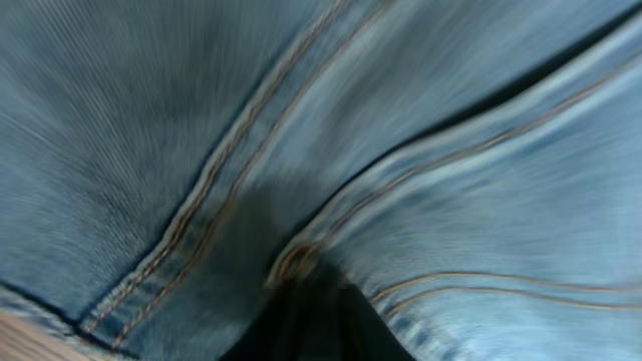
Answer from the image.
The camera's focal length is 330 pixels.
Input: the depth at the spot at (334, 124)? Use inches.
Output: About 3.5 inches.
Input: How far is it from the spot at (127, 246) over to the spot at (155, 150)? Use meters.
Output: About 0.032 meters.
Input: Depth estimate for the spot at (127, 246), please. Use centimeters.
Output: About 9.9 centimeters.
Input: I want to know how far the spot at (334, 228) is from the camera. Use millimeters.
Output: About 96 millimeters.
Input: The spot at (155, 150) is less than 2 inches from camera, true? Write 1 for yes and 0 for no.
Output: 0
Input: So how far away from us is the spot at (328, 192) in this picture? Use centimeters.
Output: About 9.3 centimeters.
